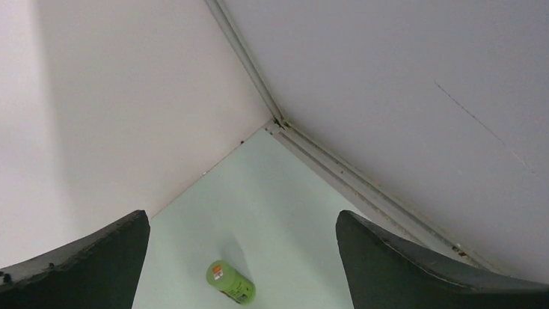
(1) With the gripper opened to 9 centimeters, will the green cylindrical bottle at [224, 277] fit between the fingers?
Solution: Yep.
